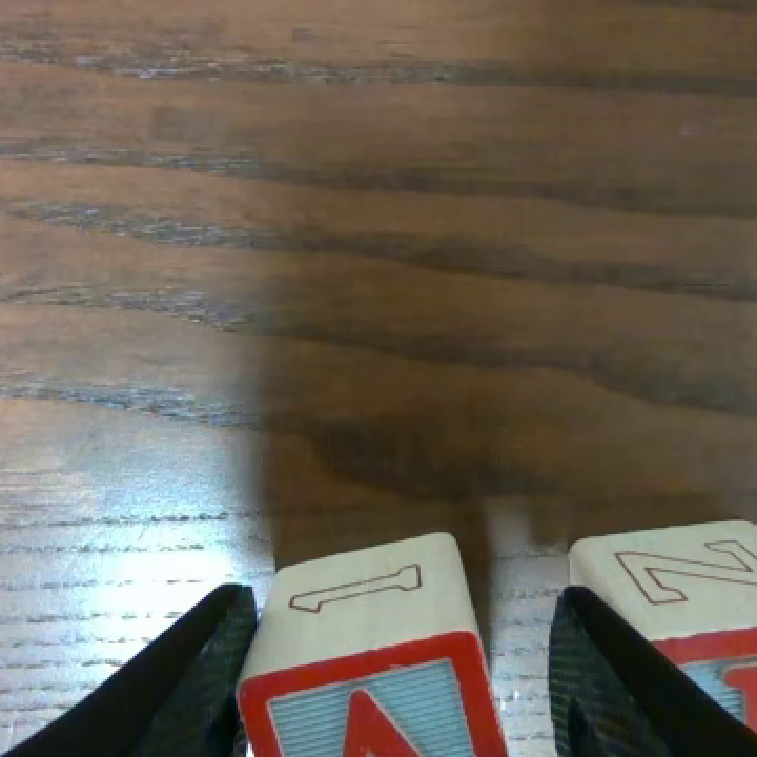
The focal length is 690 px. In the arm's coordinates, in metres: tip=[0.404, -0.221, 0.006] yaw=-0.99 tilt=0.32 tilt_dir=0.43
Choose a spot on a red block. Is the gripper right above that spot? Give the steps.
Red block: at (360, 596)
Going straight down, the gripper lands at: (391, 621)
Error right in the picture ≈ -0.004 m
Error up in the picture ≈ 0.005 m
Picture right, in the arm's axes = (cos(yaw), sin(yaw)) = (cos(-0.99), sin(-0.99)) = (0.549, -0.836)
Picture up, in the arm's axes = (-sin(yaw), cos(yaw)) = (0.836, 0.549)
Move = error right × picture right + error up × picture up = -0.004 × (0.549, -0.836) + 0.005 × (0.836, 0.549) = (0.002, 0.006) m
New position = tip + move = (0.404, -0.221) + (0.002, 0.006) = (0.406, -0.215) m
Distance to move = √(0.002² + 0.006²) = 0.006 m
Lined up (within 0.02 m)? 0.006 < 0.02, so yes
